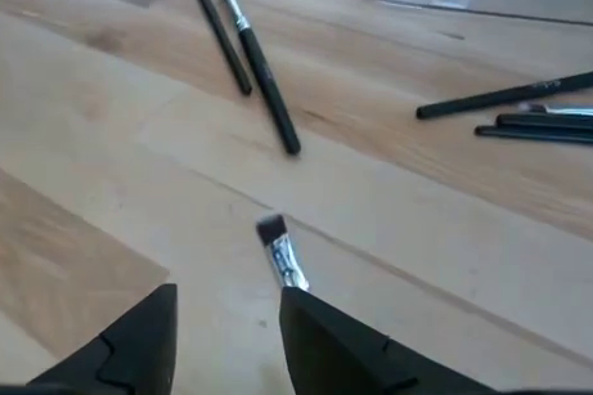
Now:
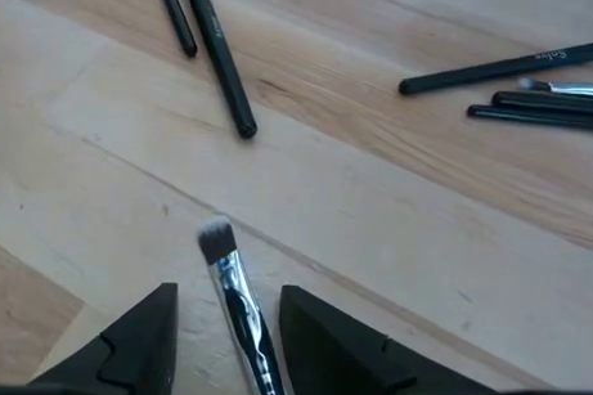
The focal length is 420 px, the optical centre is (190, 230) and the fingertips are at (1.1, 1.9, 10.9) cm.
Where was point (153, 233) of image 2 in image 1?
[221, 224]
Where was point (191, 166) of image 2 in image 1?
[250, 176]
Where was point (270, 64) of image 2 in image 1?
[311, 99]
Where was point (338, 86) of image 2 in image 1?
[367, 114]
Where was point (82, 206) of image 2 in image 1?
[167, 206]
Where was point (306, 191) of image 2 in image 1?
[342, 193]
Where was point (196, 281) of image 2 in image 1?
[252, 257]
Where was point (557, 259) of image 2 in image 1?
[555, 246]
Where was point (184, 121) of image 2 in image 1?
[244, 143]
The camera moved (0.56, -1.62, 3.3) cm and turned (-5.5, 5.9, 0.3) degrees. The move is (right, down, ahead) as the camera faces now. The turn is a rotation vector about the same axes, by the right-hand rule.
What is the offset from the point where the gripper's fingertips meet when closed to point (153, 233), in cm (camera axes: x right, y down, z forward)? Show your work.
Match in image 1: (221, 224)
Lens distortion: small
With the camera's turn undone = (221, 224) rotated by (5.5, -5.9, -0.3) degrees = (178, 183)
Shift in y = 183 - 233 = -50 px
Pixels from centre = 183 - 230 = -47 px
Depth = (focal length * move down - pixels from centre * move ahead) / shift = (420 * (-1.62) - (-47) * 3.3) / (-50) = (-680.4 - (-155.1)) / (-50) = -525.3 / (-50) = 10.5 cm
Right of the camera = (x - centre x) * depth / focal length = (153 - 190) * 10.5 / 420 = -0.9 cm
Down from the camera = (y - centre y) * depth / focal length = (233 - 230) * 10.5 / 420 = 0.1 cm
From the fingertips = (right, down, depth) - fingertips = (-0.9, 0.1, 10.5) - (1.1, 1.9, 10.9) = (-2.0, -1.8, -0.4) cm
Between the fingers? no
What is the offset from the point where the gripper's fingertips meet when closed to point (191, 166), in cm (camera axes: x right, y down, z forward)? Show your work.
Match in image 1: (250, 176)
Lens distortion: small
With the camera's turn undone = (250, 176) rotated by (5.5, -5.9, -0.3) degrees = (207, 135)
Shift in y = 135 - 166 = -31 px
Pixels from centre = 135 - 230 = -95 px
Depth = (focal length * move down - pixels from centre * move ahead) / shift = (420 * (-1.62) - (-95) * 3.3) / (-31) = (-680.4 - (-313.5)) / (-31) = -366.9 / (-31) = 11.8 cm
Right of the camera = (x - centre x) * depth / focal length = (191 - 190) * 11.8 / 420 = 0.0 cm
Down from the camera = (y - centre y) * depth / focal length = (166 - 230) * 11.8 / 420 = -1.8 cm
From the fingertips = (right, down, depth) - fingertips = (0.0, -1.8, 11.8) - (1.1, 1.9, 10.9) = (-1.1, -3.7, 0.9) cm
Between the fingers? no
